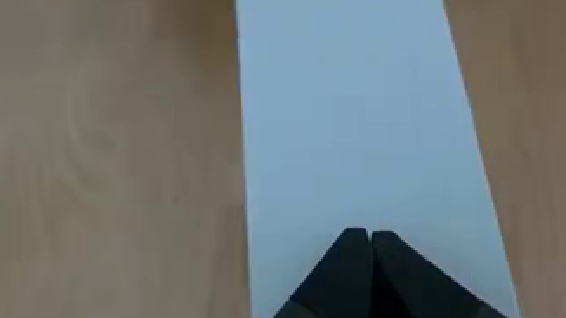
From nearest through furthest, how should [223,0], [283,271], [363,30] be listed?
[283,271] < [363,30] < [223,0]

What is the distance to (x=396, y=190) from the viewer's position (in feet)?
0.35

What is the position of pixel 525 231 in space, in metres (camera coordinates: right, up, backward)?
(0.060, -0.018, -0.136)

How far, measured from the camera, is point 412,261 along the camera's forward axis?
0.284ft

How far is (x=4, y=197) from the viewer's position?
172mm

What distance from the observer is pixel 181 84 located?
17.2cm

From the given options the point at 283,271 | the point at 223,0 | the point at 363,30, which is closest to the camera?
the point at 283,271

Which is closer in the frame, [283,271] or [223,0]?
[283,271]

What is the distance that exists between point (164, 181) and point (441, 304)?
0.349ft

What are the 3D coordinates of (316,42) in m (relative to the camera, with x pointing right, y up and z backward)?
(0.008, 0.026, -0.126)

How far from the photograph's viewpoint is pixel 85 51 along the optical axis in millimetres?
184

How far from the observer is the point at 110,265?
157 mm

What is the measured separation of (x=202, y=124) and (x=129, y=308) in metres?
0.05

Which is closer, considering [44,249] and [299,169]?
[299,169]

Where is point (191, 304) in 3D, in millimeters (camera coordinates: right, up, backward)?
(-23, -38, -149)

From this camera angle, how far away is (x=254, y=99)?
12.1cm

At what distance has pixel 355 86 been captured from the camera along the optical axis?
119 mm

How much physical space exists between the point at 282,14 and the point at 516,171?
7.1 cm

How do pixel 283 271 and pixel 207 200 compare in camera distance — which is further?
pixel 207 200

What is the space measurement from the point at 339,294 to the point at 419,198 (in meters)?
0.04

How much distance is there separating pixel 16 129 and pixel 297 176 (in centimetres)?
11.0

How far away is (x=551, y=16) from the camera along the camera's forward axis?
15.3 cm

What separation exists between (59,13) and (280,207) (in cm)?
12.5
